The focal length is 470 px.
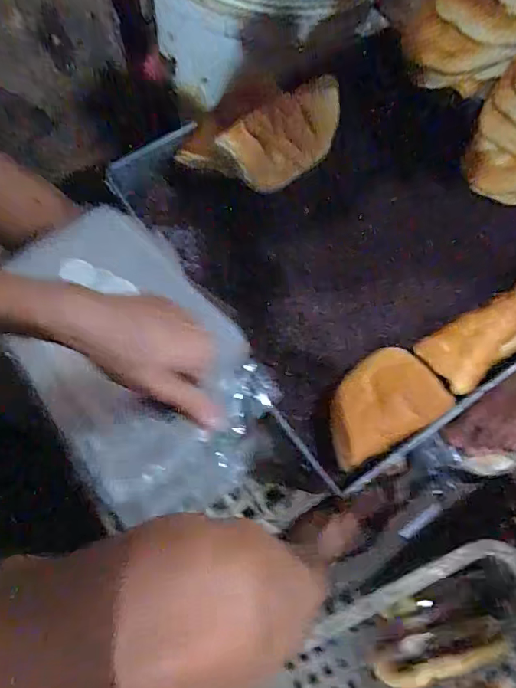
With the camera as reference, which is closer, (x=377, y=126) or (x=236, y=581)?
(x=236, y=581)

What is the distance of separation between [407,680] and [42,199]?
67.5cm

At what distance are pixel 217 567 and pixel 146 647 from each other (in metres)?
0.047

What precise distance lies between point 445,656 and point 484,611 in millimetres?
67

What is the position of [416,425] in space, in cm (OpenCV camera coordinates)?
(14.5, 7.5, 42.8)

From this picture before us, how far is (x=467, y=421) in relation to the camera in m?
0.655

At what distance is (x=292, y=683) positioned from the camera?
0.576m

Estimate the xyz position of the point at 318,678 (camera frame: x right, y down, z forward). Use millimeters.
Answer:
(74, 409, 572)

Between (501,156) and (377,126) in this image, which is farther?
(377,126)

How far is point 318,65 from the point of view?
1.974 ft

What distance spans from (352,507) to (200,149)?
472 mm

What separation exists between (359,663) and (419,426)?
1.135ft

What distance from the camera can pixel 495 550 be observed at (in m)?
0.512

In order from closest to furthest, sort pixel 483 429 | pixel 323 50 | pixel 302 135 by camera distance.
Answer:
1. pixel 302 135
2. pixel 323 50
3. pixel 483 429

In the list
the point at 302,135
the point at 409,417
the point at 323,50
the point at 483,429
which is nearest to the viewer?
the point at 409,417

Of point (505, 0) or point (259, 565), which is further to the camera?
point (505, 0)

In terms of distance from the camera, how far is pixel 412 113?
22.43 inches

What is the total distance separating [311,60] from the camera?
59.1 centimetres

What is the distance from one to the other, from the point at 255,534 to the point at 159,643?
0.074 metres

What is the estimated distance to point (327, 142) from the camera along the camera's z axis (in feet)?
1.686

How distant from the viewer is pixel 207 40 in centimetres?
58.4

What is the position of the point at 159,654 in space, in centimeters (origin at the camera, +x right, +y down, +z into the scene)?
(-4.6, 14.6, 22.1)

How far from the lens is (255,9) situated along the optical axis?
0.509 metres
